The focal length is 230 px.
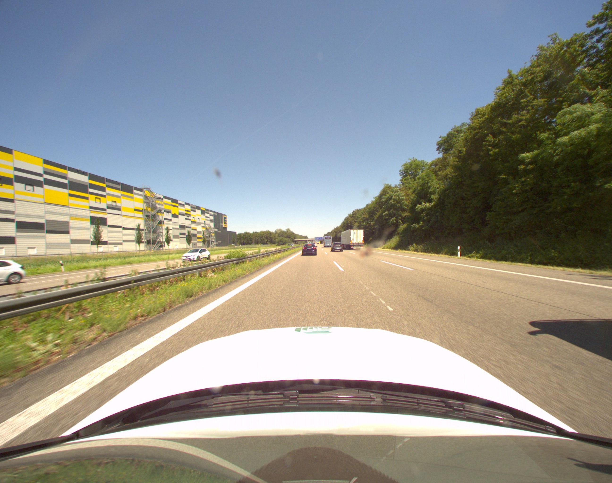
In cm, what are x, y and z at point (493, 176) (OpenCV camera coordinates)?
(1841, -634, 2297)

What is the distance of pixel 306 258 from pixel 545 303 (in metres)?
18.7

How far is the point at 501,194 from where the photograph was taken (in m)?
20.3

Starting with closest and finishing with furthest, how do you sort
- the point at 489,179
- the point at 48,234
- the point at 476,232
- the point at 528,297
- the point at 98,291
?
the point at 98,291
the point at 528,297
the point at 489,179
the point at 476,232
the point at 48,234

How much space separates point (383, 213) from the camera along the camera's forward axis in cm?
5450

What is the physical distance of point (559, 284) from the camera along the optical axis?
758cm

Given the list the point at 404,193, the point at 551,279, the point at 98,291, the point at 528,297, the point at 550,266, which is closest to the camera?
the point at 98,291

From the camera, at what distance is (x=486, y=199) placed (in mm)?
23305

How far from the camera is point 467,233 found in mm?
25420

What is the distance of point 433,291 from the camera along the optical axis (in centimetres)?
692

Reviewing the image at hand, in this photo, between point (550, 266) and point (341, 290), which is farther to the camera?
point (550, 266)

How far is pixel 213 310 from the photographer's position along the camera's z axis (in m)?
5.31

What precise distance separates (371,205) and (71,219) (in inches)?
3715

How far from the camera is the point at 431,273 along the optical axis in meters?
11.2

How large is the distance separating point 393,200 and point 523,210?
1209 inches

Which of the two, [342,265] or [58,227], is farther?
[58,227]

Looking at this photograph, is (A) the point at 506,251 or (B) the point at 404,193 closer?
(A) the point at 506,251

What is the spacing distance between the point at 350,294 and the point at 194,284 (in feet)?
18.7

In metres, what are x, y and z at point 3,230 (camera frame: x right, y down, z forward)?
(-76.38, -2.48, 57.09)

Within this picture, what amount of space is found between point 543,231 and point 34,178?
106 metres

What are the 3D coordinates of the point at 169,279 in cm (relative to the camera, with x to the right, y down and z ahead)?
(-477, 132, 774)

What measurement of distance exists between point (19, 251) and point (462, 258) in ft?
320

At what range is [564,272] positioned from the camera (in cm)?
1043
